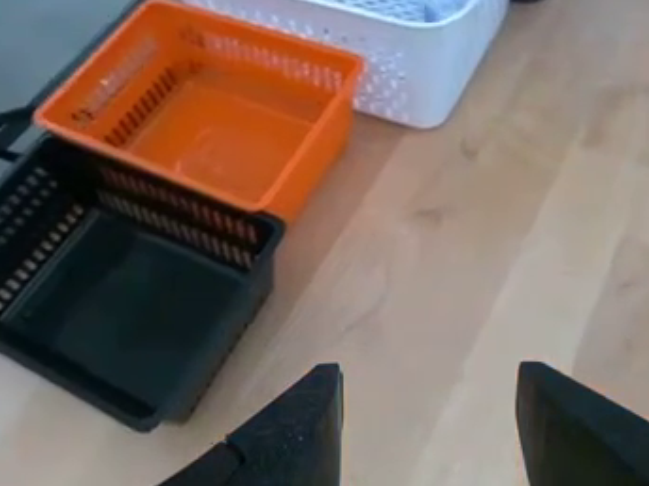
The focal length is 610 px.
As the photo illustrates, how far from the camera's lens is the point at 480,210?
0.341 meters

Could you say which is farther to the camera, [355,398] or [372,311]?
[372,311]

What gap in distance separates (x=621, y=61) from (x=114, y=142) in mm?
326

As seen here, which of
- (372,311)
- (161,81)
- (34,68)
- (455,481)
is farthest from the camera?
(34,68)

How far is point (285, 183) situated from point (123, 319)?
0.386 feet

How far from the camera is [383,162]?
37.0cm

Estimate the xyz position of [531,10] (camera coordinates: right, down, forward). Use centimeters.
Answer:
(14.5, -16.2, 42.5)

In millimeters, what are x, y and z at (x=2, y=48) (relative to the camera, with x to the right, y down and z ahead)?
(-937, -568, 1884)

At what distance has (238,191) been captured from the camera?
0.370 metres

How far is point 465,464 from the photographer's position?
26.8cm

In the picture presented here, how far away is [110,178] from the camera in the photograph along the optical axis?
0.342 metres

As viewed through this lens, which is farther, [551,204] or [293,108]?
[293,108]

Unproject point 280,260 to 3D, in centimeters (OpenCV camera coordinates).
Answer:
(-2.4, 1.0, 34.3)

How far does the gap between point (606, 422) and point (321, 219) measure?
0.927ft

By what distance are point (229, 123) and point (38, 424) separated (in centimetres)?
20.6

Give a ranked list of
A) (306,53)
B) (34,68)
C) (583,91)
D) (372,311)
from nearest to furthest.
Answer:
(372,311) → (306,53) → (583,91) → (34,68)

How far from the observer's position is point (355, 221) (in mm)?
350

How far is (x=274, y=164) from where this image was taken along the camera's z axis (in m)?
0.376

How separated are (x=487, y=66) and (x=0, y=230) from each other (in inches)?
12.03

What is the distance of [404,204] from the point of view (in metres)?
0.351

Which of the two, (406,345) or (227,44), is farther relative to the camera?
(227,44)

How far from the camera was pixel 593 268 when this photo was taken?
312 millimetres

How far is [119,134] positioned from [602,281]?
0.296 meters
